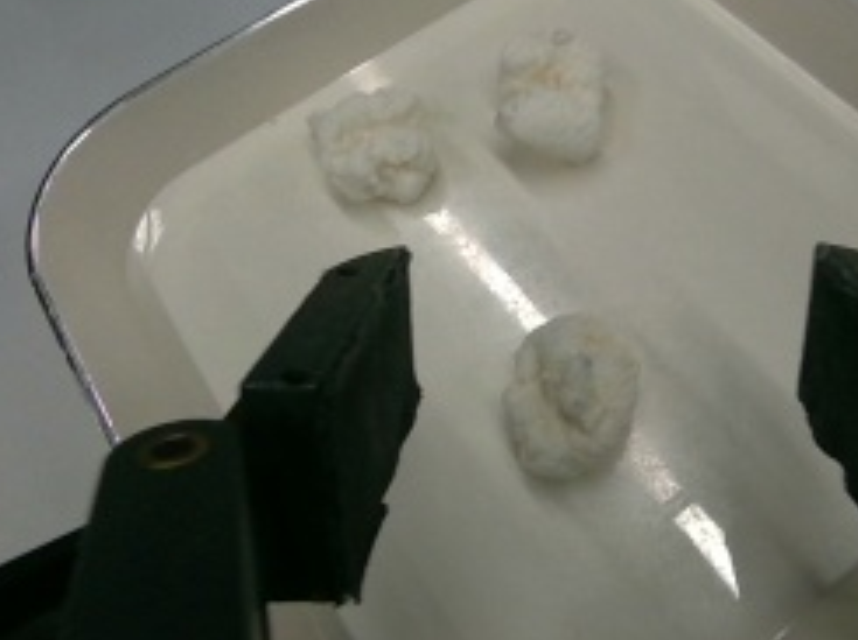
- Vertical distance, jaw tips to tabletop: 2.4 cm
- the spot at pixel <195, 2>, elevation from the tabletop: 0.0 cm
